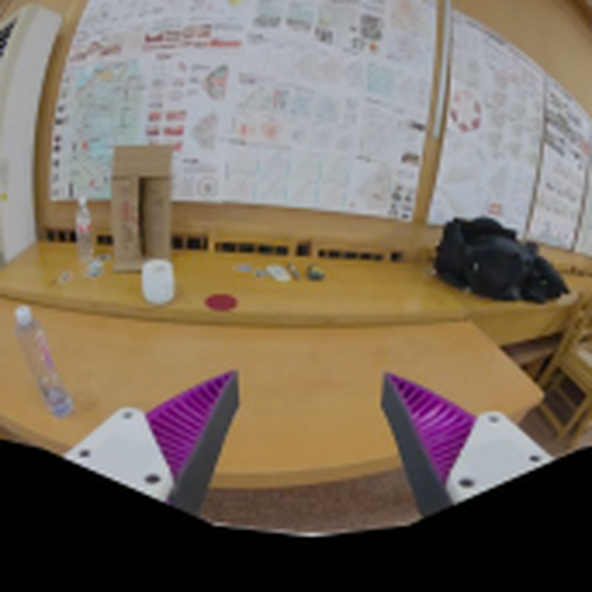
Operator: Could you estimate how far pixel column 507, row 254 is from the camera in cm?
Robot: 95.4
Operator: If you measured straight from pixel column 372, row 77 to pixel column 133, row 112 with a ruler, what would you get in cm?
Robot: 97.4
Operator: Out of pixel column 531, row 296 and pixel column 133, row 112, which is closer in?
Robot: pixel column 133, row 112
